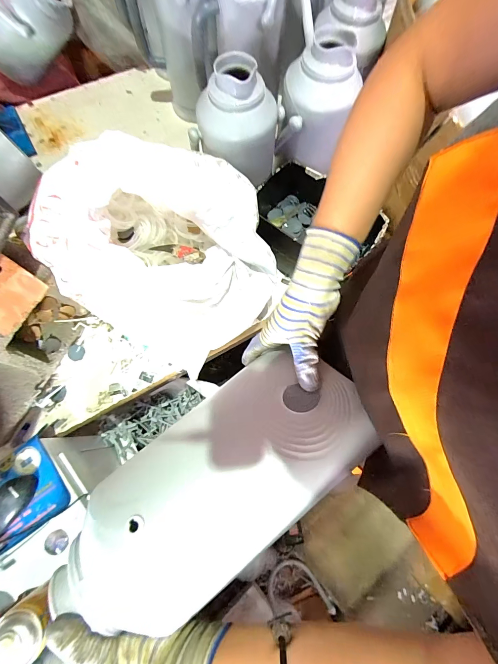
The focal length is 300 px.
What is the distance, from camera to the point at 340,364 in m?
0.34

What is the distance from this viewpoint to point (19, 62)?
2.897 ft

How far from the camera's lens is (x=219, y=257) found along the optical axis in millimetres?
642

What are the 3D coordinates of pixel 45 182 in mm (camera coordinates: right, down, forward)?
(-362, -266, 535)

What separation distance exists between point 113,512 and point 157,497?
4.0 cm

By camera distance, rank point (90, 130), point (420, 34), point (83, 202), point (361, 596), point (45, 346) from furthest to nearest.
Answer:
1. point (361, 596)
2. point (90, 130)
3. point (45, 346)
4. point (83, 202)
5. point (420, 34)

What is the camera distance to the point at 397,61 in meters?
0.27

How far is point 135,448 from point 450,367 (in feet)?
2.83

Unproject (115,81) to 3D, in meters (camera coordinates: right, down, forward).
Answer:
(-0.435, -0.820, 0.983)

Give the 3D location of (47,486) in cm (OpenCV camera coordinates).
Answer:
(-37.8, 29.1, 56.4)

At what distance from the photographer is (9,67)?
0.93m

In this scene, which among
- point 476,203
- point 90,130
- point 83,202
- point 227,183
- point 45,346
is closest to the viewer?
point 476,203

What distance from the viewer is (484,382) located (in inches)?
5.47

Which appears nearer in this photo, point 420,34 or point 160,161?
point 420,34

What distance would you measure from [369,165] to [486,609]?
32.8 cm

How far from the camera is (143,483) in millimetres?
284

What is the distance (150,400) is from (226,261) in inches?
20.93

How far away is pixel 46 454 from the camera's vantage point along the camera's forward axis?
23.24 inches

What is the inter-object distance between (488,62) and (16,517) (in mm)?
866

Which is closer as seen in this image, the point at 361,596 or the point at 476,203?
the point at 476,203

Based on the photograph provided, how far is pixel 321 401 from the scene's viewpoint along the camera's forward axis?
31.3cm

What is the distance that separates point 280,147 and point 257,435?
26.64 inches
